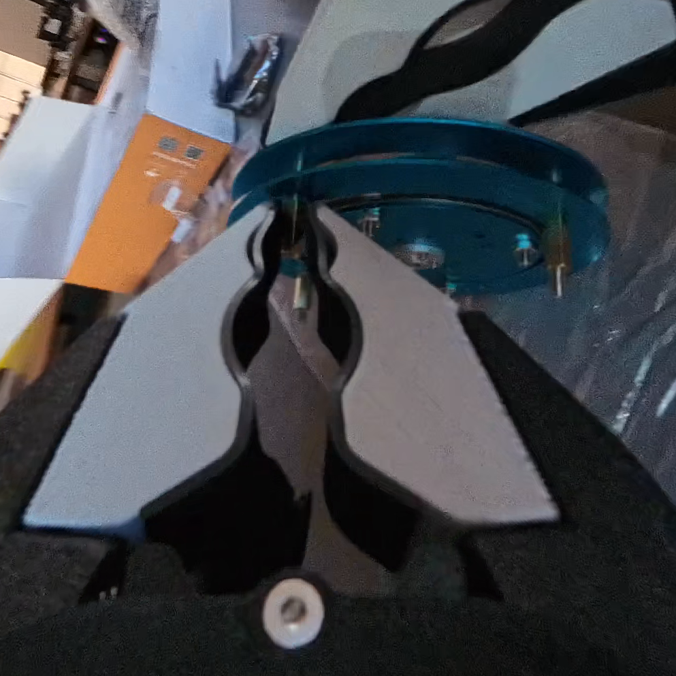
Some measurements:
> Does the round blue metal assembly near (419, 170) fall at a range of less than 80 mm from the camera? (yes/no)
no
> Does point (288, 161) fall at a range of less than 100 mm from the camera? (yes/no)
no
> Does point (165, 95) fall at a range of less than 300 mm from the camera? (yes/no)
no
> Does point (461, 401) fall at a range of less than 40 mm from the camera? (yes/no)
no
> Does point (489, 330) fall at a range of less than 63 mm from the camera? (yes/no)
no
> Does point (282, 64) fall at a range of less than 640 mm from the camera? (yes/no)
yes
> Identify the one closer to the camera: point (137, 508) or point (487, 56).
The closer one is point (137, 508).
